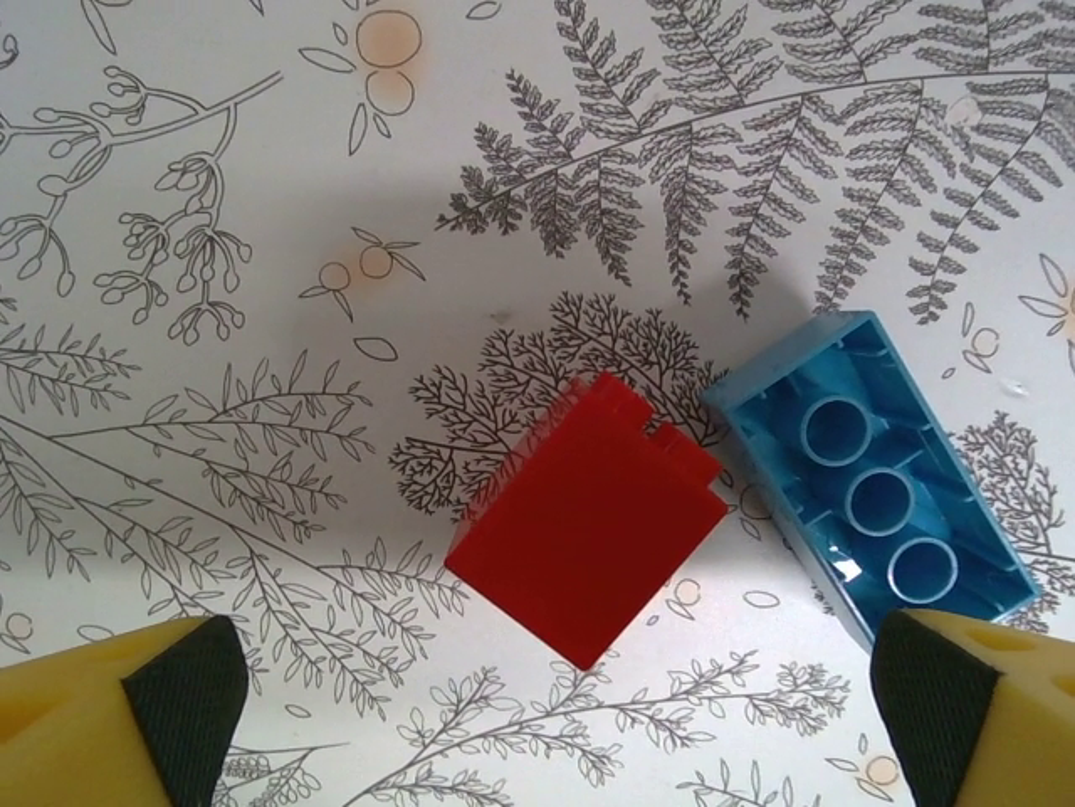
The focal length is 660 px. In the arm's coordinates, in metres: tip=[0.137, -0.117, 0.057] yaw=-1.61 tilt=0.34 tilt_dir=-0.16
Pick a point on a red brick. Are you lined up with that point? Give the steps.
Red brick: pixel (588, 522)
Where the gripper would land: (550, 598)
Gap right in the picture ~ 0.006 m
Gap up in the picture ~ 0.013 m
Picture right, in the arm's axes = (cos(yaw), sin(yaw)) = (cos(-1.61), sin(-1.61)) = (-0.039, -0.999)
Picture up, in the arm's axes = (-sin(yaw), cos(yaw)) = (0.999, -0.039)
Move = gap right * picture right + gap up * picture up = 0.006 * (-0.039, -0.999) + 0.013 * (0.999, -0.039) = (0.013, -0.007) m
New position = tip + move = (0.137, -0.117) + (0.013, -0.007) = (0.150, -0.124) m
Distance to move = sqrt(0.013**2 + (-0.007)**2) = 0.015 m
Lined up (within 0.02 m)? 0.015 < 0.02, so yes
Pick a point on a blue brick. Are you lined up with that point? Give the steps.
Blue brick: pixel (865, 505)
Where the gripper would land: (550, 598)
Gap right in the picture ~ 0.062 m
Gap up in the picture ~ 0.010 m
Picture right, in the arm's axes = (cos(yaw), sin(yaw)) = (cos(-1.61), sin(-1.61)) = (-0.039, -0.999)
Picture up, in the arm's axes = (-sin(yaw), cos(yaw)) = (0.999, -0.039)
Move = gap right * picture right + gap up * picture up = 0.062 * (-0.039, -0.999) + 0.010 * (0.999, -0.039) = (0.008, -0.062) m
New position = tip + move = (0.137, -0.117) + (0.008, -0.062) = (0.145, -0.179) m
Distance to move = sqrt(0.008**2 + (-0.062)**2) = 0.063 m
Lined up (within 0.02 m)? 0.063 >= 0.02, so no
